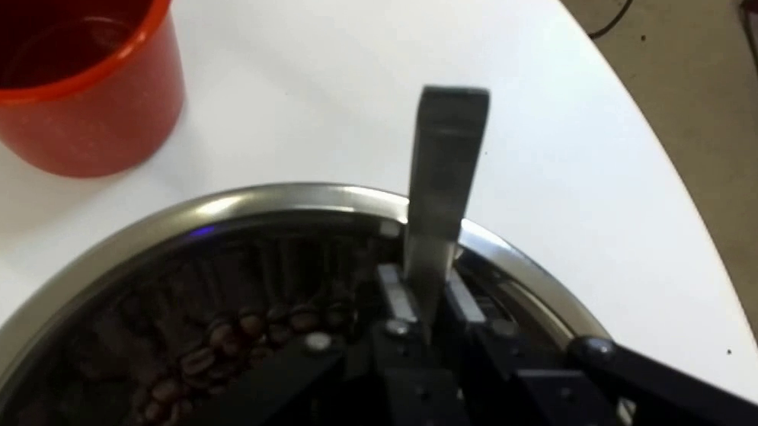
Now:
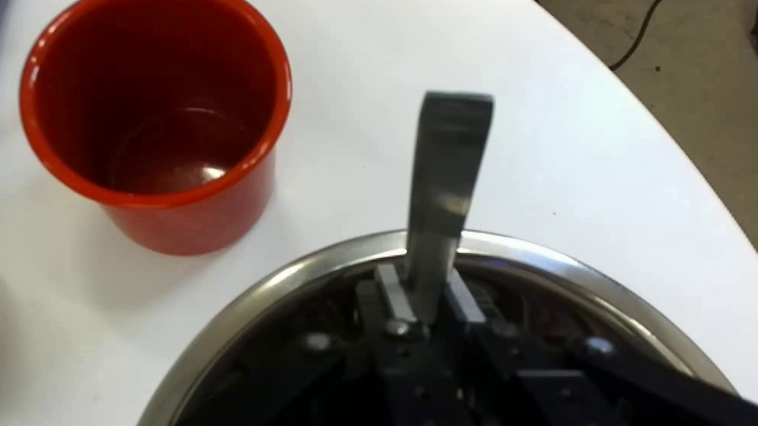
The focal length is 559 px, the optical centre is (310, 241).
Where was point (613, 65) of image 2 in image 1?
[596, 32]
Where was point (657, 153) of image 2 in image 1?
[600, 96]
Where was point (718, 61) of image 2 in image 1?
[704, 33]
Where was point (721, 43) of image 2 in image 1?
[709, 15]
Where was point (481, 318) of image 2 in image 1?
on the gripper
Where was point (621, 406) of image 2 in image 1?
on the gripper
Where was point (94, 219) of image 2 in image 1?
out of view
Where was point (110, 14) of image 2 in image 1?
out of view
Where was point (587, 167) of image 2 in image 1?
[525, 107]
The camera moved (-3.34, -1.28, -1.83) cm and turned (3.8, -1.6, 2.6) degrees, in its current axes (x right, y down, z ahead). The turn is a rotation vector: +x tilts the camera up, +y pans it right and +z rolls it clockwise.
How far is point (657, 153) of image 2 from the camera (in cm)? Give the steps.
Same point in image 1: (600, 96)
Lens distortion: small
Without the rotation = (600, 96) rotated by (-3.8, 1.6, -2.6) degrees = (609, 120)
Disparity in x = 609 - 657 = -48 px
Pixels from centre = 609 - 310 = 299 px
Depth = (focal length * move right - pixels from centre * move ahead) / disparity = (559 * (-3.34) - 299 * (-1.83)) / (-48) = (-1867.06 - (-547.17)) / (-48) = -1319.89 / (-48) = 27.5 cm
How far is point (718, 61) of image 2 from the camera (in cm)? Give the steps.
Same point in image 1: (704, 33)
Lens distortion: small
Without the rotation = (704, 33) rotated by (-3.8, 1.6, -2.6) degrees = (709, 53)
Disparity in x = 709 - 718 = -9 px, too small to triangulate
Depth ≈ 132.3 cm
